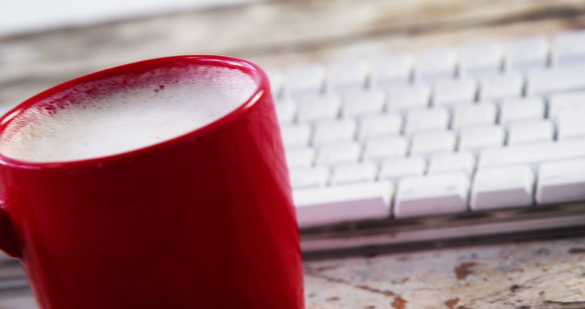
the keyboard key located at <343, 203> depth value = 39.4 cm.
